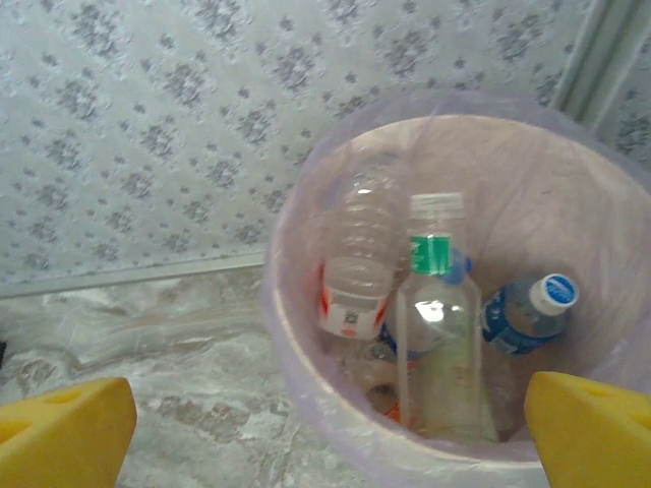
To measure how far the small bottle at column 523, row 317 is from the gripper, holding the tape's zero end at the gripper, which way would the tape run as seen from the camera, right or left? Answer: right
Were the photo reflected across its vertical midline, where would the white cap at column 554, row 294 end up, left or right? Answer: left
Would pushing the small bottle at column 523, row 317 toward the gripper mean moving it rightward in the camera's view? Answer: no
